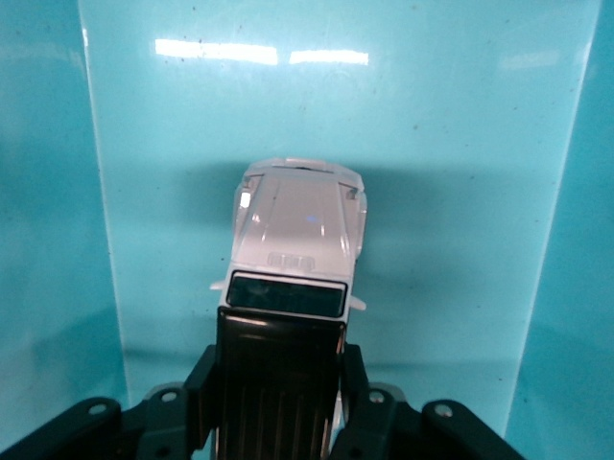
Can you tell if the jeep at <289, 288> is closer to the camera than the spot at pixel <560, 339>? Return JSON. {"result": true}
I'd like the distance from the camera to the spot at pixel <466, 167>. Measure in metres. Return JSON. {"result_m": 0.172}
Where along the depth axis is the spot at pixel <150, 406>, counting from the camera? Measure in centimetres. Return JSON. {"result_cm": 11.2}
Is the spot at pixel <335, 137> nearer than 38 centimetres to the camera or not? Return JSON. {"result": true}
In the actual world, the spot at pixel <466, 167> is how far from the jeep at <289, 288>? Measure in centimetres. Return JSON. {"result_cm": 10.4}
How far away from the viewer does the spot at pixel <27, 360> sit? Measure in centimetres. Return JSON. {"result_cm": 13.6}
